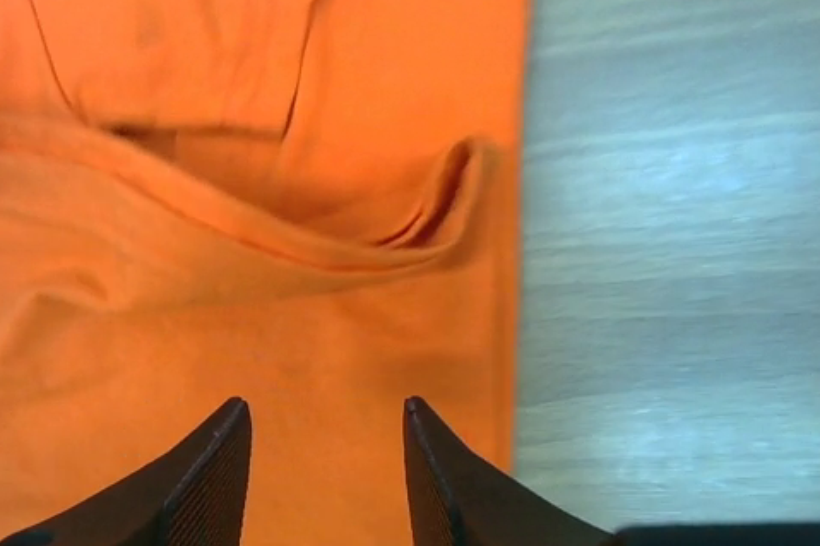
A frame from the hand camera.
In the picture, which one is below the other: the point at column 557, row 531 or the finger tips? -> the point at column 557, row 531
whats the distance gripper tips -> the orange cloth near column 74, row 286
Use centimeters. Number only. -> 10.2
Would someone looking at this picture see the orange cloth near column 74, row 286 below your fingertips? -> no
